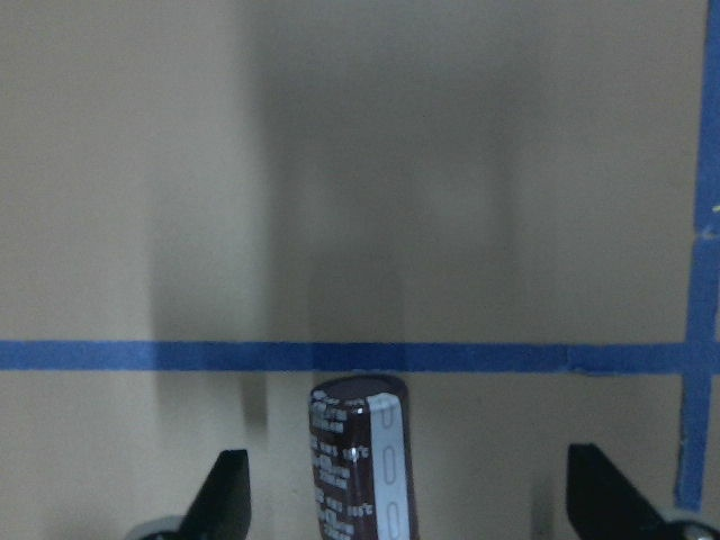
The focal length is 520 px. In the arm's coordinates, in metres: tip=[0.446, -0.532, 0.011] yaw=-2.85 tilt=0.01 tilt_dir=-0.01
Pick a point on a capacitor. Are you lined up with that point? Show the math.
Capacitor: pixel (358, 413)
Spot straight below the gripper: (403, 458)
Error right in the image: about -0.012 m
Error up in the image: about 0.021 m
Image right, in the arm's axes = (cos(yaw), sin(yaw)) = (cos(-2.85), sin(-2.85)) = (-0.958, -0.287)
Image up, in the arm's axes = (-sin(yaw), cos(yaw)) = (0.287, -0.958)
Move = error right * image right + error up * image up = -0.012 * (-0.958, -0.287) + 0.021 * (0.287, -0.958) = (0.018, -0.017) m
New position = tip + move = (0.446, -0.532) + (0.018, -0.017) = (0.464, -0.549) m
Distance to move = sqrt(0.018^2 + (-0.017)^2) = 0.025 m
Lined up (within 0.02 m)? 0.025 >= 0.02, so no
